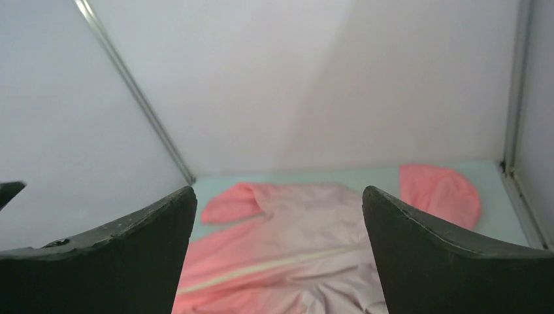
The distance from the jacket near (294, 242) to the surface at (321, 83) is 46.7 cm.
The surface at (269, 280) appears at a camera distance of 67.7 cm.
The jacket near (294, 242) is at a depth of 74.1 cm.
